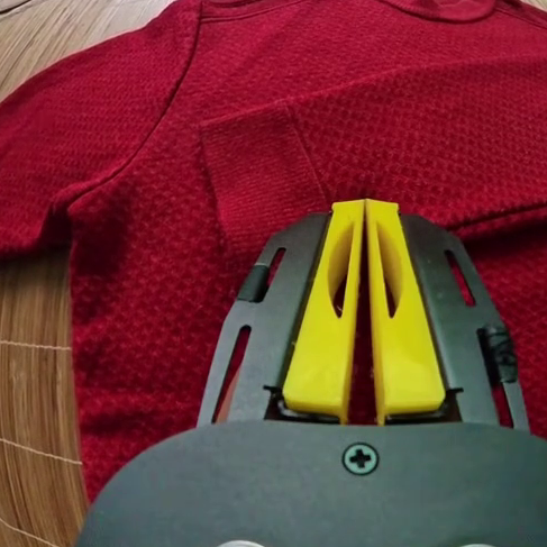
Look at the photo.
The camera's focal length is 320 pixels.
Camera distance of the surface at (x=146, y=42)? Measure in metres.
The surface at (x=146, y=42) sits 0.242 m from the camera.
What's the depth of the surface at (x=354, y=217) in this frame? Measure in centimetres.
The surface at (x=354, y=217) sits 11.3 cm from the camera.
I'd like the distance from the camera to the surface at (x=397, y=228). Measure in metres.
The camera sees the surface at (x=397, y=228) at a depth of 0.103 m.
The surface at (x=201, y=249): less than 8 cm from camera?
no
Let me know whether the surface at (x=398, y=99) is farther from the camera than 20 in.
no
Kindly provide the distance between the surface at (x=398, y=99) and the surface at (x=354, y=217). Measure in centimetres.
The estimated distance from the surface at (x=354, y=217) to the surface at (x=398, y=99) is 12.5 cm.
